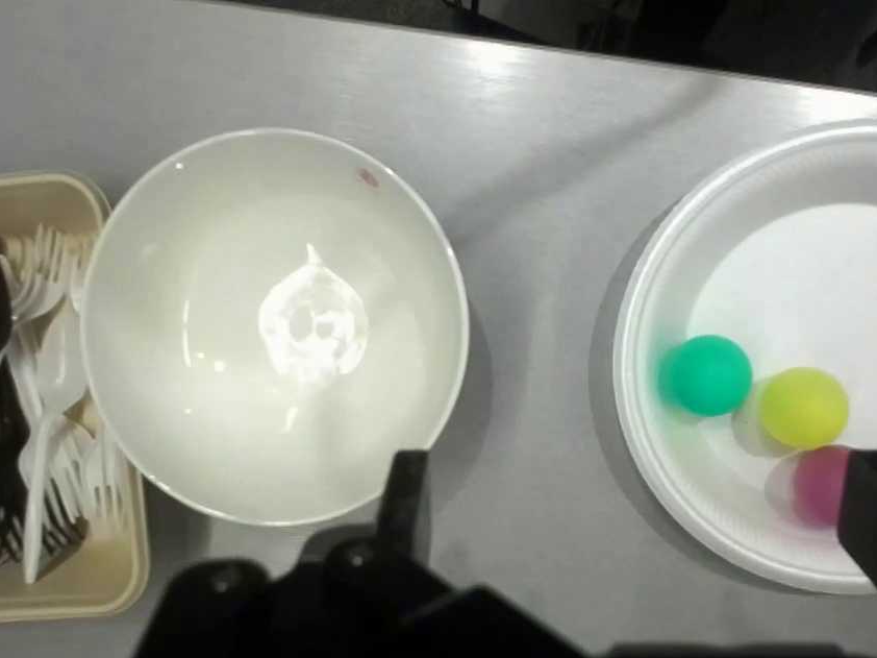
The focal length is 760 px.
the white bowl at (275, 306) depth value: 403 mm.
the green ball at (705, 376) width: 43 mm.
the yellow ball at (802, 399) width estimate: 41 mm.
